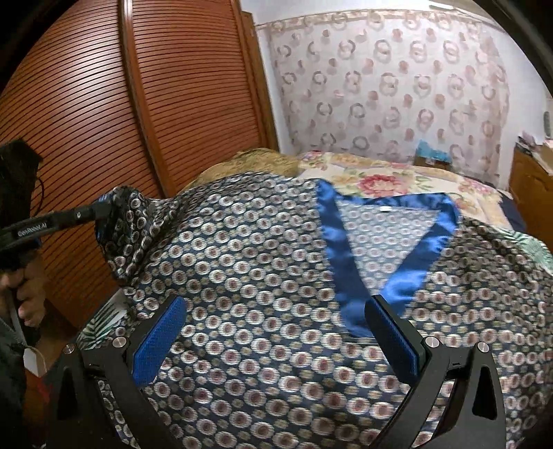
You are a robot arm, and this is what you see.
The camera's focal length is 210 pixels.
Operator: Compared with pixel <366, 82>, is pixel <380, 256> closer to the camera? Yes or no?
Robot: Yes
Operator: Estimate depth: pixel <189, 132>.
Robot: 32.0 inches
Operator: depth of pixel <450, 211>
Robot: 9.7 inches
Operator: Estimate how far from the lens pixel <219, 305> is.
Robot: 8.0 inches
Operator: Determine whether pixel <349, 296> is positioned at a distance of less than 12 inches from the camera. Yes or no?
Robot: Yes
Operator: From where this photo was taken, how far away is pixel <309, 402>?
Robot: 4.7 inches
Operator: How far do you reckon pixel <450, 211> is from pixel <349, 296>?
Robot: 8.6 inches
